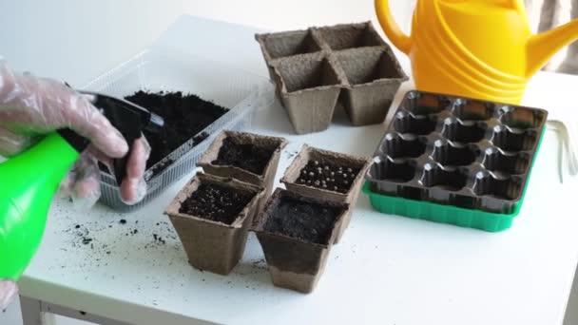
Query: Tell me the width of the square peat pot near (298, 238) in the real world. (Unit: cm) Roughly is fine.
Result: about 8 cm
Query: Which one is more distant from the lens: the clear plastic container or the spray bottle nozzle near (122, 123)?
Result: the clear plastic container
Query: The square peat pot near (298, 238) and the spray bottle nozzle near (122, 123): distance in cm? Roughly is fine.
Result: about 20 cm
